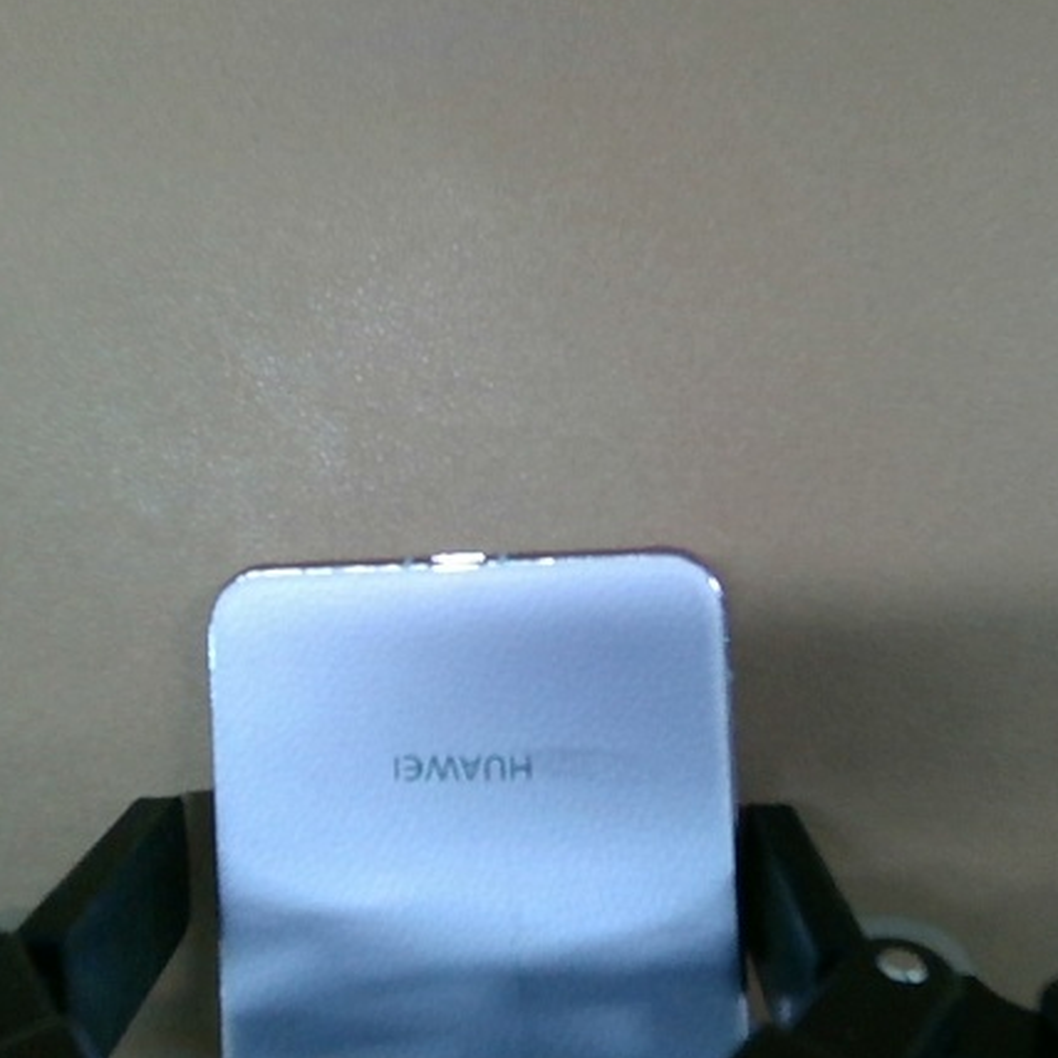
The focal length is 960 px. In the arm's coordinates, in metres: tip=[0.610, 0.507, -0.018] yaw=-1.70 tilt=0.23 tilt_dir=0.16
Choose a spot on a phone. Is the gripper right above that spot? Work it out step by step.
Phone: pixel (476, 811)
Spot straight below the gripper: (475, 828)
Error right in the image ≈ 0.004 m
Error up in the image ≈ 0.009 m
Image right, in the arm's axes = (cos(yaw), sin(yaw)) = (cos(-1.70), sin(-1.70)) = (-0.129, -0.992)
Image up, in the arm's axes = (-sin(yaw), cos(yaw)) = (0.992, -0.129)
Move = error right × image right + error up × image up = 0.004 × (-0.129, -0.992) + 0.009 × (0.992, -0.129) = (0.008, -0.005) m
New position = tip + move = (0.610, 0.507) + (0.008, -0.005) = (0.618, 0.502) m
Length of the move = √(0.008² + (-0.005)²) = 0.009 m
Lined up (within 0.02 m)? 0.009 < 0.02, so yes
